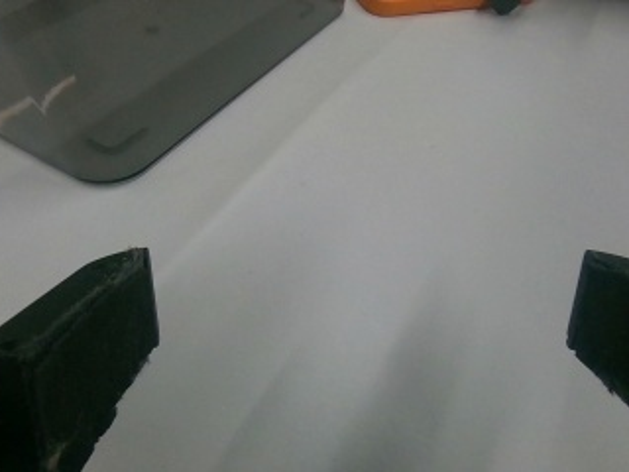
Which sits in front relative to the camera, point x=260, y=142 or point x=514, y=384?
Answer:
point x=514, y=384
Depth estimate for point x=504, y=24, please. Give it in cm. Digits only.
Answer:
30.9
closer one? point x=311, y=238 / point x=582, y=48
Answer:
point x=311, y=238
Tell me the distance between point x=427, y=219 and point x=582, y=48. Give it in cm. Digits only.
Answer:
21.6
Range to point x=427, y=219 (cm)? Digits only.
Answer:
19.1
